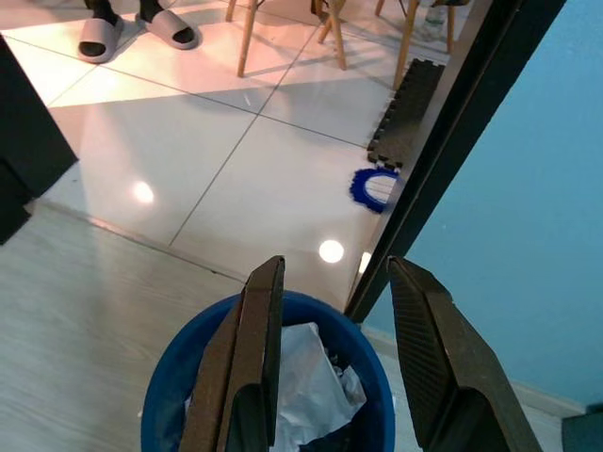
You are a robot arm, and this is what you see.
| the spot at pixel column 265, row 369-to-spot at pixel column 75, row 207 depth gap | 863 mm. |
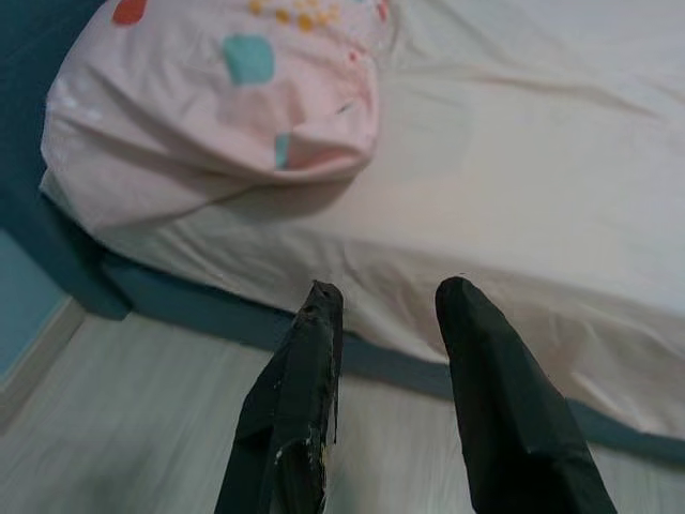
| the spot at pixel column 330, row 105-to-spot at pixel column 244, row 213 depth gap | 85 mm. |
